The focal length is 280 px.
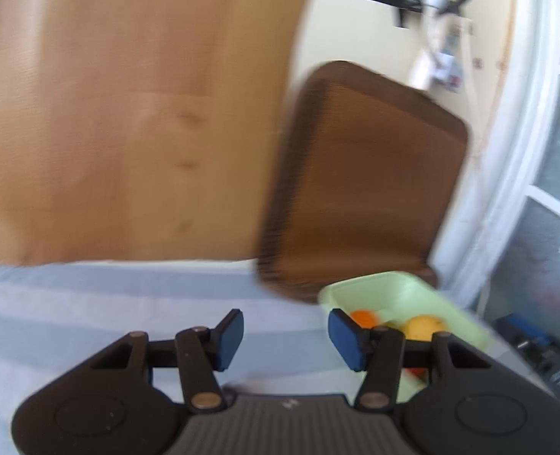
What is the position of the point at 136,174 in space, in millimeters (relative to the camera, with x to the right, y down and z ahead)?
(-171, -65, 306)

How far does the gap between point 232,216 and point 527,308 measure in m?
0.573

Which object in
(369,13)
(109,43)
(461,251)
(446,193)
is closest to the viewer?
(109,43)

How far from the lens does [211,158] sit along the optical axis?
0.328 m

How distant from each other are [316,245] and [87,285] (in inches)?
12.76

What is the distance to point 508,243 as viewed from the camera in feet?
1.448

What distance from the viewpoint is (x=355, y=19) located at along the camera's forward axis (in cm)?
29.5

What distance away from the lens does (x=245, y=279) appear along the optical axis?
384 millimetres

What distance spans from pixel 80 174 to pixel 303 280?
1.099 feet

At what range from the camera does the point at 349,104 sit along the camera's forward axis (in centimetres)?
32.1

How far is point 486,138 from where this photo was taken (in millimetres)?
471

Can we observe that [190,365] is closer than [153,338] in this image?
Yes

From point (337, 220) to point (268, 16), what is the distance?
0.297m

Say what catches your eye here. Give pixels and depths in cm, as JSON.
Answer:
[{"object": "blue-striped tablecloth", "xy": [92, 311], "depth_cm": 24.8}]

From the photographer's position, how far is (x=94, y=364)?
0.065 metres

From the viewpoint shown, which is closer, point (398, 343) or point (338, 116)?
point (398, 343)

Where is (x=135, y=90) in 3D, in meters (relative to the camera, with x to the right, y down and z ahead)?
(-0.159, -0.154, 0.259)

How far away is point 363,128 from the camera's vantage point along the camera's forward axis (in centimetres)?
34.7
